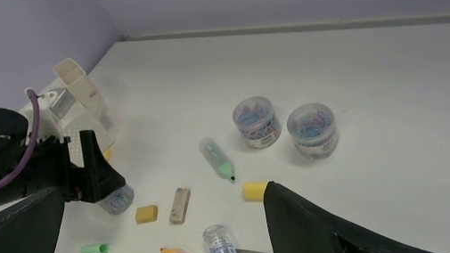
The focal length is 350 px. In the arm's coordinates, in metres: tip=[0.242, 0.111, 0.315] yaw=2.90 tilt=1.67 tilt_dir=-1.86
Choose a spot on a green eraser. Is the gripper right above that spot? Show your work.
Green eraser: pixel (89, 250)
Spot straight below the gripper: below the image
Error right in the image ~ -0.282 m
Error up in the image ~ 0.184 m
Image right, in the arm's axes = (cos(yaw), sin(yaw)) = (cos(2.90), sin(2.90)) = (-0.971, 0.239)
Image up, in the arm's axes = (-sin(yaw), cos(yaw)) = (-0.239, -0.971)
Move = error right * image right + error up * image up = -0.282 * (-0.971, 0.239) + 0.184 * (-0.239, -0.971) = (0.230, -0.246) m
New position = tip + move = (0.242, 0.111) + (0.230, -0.246) = (0.472, -0.135) m
Distance to move = sqrt(0.230**2 + (-0.246)**2) = 0.337 m
Lined up (within 0.02 m)? 0.337 >= 0.02, so no
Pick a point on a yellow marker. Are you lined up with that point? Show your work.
Yellow marker: pixel (254, 190)
Spot straight below the gripper: below the image
Error right in the image ~ -0.016 m
Error up in the image ~ 0.201 m
Image right, in the arm's axes = (cos(yaw), sin(yaw)) = (cos(2.90), sin(2.90)) = (-0.971, 0.239)
Image up, in the arm's axes = (-sin(yaw), cos(yaw)) = (-0.239, -0.971)
Move = error right * image right + error up * image up = -0.016 * (-0.971, 0.239) + 0.201 * (-0.239, -0.971) = (-0.033, -0.199) m
New position = tip + move = (0.242, 0.111) + (-0.033, -0.199) = (0.209, -0.088) m
Distance to move = sqrt((-0.033)**2 + (-0.199)**2) = 0.202 m
Lined up (within 0.02 m)? 0.202 >= 0.02, so no
